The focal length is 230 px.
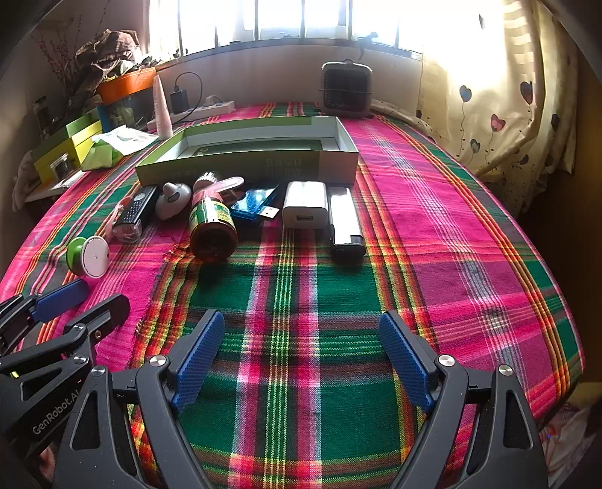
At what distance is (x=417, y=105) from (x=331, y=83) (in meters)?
0.302

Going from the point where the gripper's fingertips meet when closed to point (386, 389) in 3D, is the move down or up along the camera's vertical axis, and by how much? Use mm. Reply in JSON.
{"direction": "down", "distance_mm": 30}

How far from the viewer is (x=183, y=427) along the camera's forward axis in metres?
0.076

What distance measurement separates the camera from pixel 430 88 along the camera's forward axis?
17.65 inches

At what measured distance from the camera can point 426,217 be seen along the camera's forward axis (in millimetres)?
187

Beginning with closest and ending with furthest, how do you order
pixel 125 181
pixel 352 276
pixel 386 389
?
pixel 386 389, pixel 352 276, pixel 125 181

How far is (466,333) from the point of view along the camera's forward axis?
10.8 centimetres

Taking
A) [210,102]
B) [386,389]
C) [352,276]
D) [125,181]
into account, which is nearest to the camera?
[386,389]

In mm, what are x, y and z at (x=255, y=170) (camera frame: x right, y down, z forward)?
(-42, -79, 210)

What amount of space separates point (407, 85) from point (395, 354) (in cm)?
73.3

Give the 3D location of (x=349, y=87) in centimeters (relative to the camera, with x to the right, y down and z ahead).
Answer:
(10.7, -35.4, 39.5)

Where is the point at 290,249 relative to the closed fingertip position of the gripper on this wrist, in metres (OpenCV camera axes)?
(-0.007, -0.038, 0.029)

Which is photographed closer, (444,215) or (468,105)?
(444,215)

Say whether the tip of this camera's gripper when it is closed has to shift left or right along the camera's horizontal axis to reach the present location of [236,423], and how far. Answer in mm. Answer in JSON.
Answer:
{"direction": "left", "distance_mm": 30}

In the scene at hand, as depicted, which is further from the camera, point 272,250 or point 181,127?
point 181,127

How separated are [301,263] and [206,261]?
64mm

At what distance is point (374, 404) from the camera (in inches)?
3.44

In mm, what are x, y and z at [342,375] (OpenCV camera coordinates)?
(21, 59, 99)

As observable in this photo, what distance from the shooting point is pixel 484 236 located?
172mm

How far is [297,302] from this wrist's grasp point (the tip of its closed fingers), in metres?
0.009

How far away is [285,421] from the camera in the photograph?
0.084 metres

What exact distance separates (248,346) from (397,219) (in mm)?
152

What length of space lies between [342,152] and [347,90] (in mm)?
332

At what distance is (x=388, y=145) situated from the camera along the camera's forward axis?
323mm

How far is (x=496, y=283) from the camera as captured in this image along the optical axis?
13.2 centimetres

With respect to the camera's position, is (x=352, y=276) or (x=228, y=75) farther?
(x=228, y=75)

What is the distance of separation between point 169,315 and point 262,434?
8.7 centimetres
